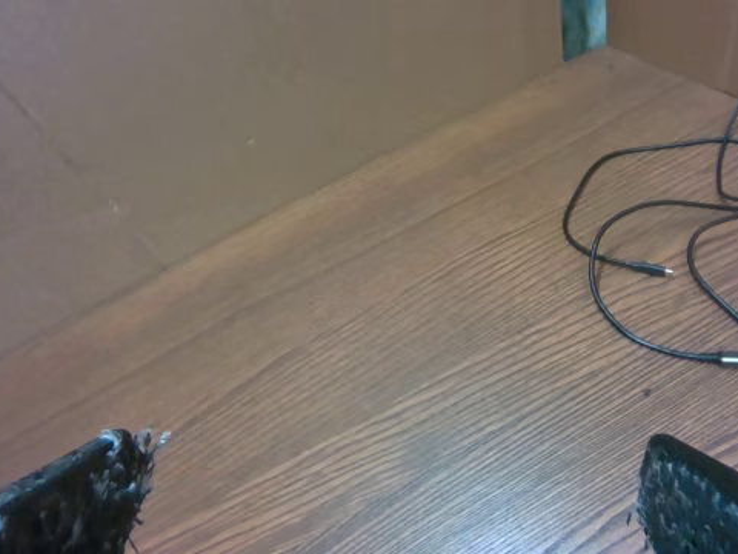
Q1. Along the viewing direction, how far away is pixel 680,517? Reply in plain English.
A1. The scene depth at pixel 680,517 is 8.0 cm.

Q2. What's the distance from my viewpoint to pixel 275,288? Reply in plain English.
A2. The camera sees pixel 275,288 at a depth of 62.0 cm.

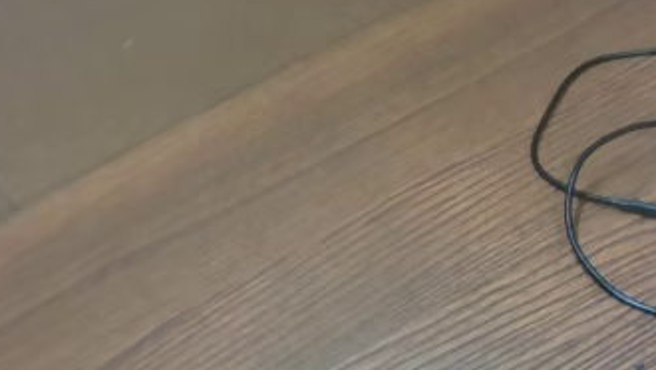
Q3. Along the viewing direction, how far away is pixel 146,301? Reply in plain English.
A3. The scene depth at pixel 146,301 is 55.4 cm.

Q4. What's the distance from my viewpoint to pixel 482,86? Reply in plain English.
A4. The camera sees pixel 482,86 at a depth of 62.4 cm.

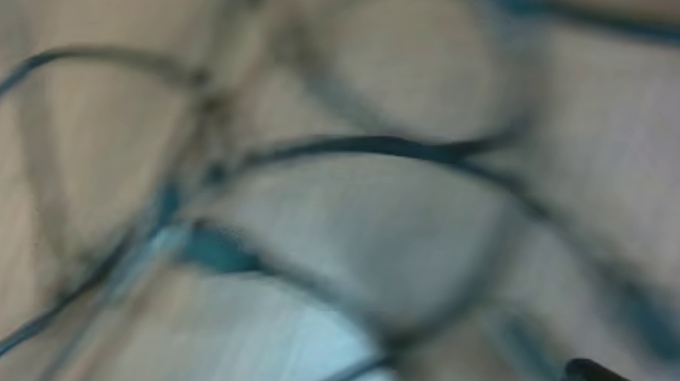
Q5. Along the viewing direction, how far away is pixel 634,334? Reply in plain English.
A5. The scene depth at pixel 634,334 is 17.8 cm.

Q6. What's the distance from my viewpoint to pixel 229,92? Reply in plain English.
A6. The camera sees pixel 229,92 at a depth of 23.7 cm.

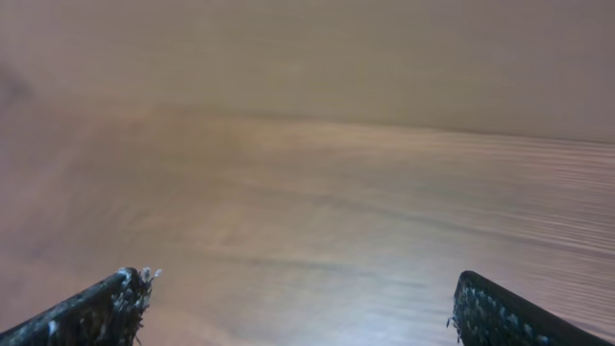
Q7. Along the viewing direction, how far away is pixel 14,75? Reply in plain English.
A7. The scene depth at pixel 14,75 is 83.9 cm.

Q8. What's the distance from my viewpoint to pixel 61,267? Reply in plain English.
A8. The camera sees pixel 61,267 at a depth of 50.0 cm.

